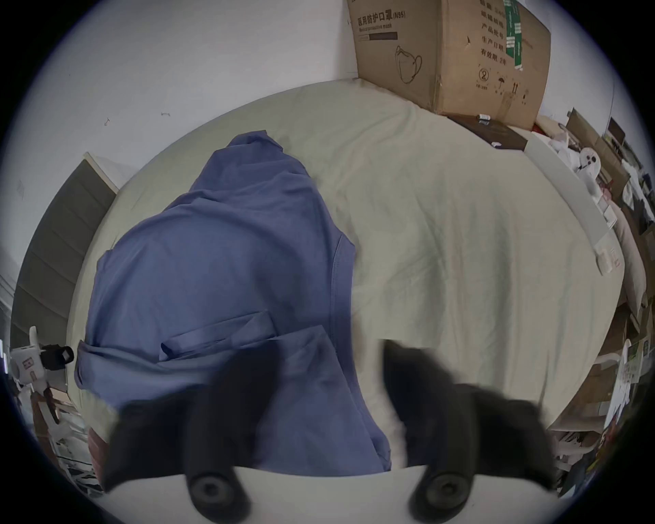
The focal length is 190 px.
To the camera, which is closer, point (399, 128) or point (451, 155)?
point (451, 155)

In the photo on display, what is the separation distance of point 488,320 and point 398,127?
34.8cm

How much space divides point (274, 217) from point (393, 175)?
0.525ft

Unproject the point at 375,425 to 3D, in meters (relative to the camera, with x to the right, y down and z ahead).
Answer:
(0.037, 0.124, 0.110)

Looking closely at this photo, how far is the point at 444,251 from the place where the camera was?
0.17 metres

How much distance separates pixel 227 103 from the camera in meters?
0.61

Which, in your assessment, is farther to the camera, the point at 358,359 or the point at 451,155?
the point at 451,155

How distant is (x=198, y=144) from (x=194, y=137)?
16.4cm

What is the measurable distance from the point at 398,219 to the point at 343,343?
0.450ft

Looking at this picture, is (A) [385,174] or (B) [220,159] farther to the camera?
(B) [220,159]

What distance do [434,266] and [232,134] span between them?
1.846ft

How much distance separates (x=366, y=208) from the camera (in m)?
0.21

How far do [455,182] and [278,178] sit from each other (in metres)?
0.24

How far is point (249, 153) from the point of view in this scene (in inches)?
10.57

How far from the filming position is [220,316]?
167 millimetres

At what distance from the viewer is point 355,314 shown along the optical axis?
6.22 inches

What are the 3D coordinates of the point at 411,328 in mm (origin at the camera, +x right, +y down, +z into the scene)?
(69, 54, 144)

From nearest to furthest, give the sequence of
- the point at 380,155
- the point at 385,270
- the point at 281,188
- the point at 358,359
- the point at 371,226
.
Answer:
the point at 358,359
the point at 385,270
the point at 371,226
the point at 281,188
the point at 380,155

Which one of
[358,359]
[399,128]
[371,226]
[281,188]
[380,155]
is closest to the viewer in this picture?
[358,359]

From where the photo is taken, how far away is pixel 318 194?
0.21m

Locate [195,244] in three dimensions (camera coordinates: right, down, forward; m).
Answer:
(-0.164, -0.022, 0.206)

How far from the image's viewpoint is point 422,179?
21.9 centimetres

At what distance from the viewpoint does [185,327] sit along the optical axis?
0.16 m
